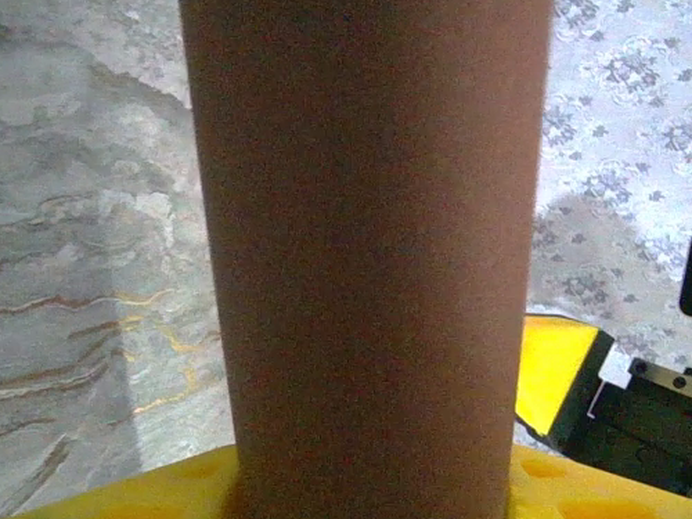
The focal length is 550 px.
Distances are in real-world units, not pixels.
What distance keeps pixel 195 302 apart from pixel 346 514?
121mm

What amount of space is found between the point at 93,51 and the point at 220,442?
0.138 m

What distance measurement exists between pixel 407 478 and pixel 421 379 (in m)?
0.012

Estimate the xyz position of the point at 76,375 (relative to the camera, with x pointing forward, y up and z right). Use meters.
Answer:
(0.137, -0.029, -0.068)

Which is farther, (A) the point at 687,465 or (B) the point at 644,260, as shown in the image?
(B) the point at 644,260

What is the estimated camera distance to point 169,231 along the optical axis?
15.6 centimetres

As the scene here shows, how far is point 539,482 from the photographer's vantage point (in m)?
0.073

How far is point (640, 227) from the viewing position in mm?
540

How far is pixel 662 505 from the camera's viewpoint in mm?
66

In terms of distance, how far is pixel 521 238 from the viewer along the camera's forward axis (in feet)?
0.189

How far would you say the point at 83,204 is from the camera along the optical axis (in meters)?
0.130

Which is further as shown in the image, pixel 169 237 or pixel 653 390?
pixel 653 390

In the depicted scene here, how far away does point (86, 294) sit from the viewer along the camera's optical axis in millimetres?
135

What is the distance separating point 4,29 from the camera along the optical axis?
0.106 metres

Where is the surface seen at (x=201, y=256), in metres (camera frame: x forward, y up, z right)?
(0.170, 0.001, -0.045)

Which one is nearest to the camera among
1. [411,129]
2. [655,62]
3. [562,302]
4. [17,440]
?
[411,129]

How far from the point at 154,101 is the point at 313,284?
10.8cm

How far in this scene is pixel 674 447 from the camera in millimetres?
230

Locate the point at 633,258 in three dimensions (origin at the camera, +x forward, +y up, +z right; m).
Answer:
(0.553, 0.001, 0.298)

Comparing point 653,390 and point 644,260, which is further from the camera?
point 644,260

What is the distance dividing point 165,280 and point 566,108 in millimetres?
491

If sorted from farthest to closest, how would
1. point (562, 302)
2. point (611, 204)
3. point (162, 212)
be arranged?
point (562, 302) → point (611, 204) → point (162, 212)

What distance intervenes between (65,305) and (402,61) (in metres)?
0.114
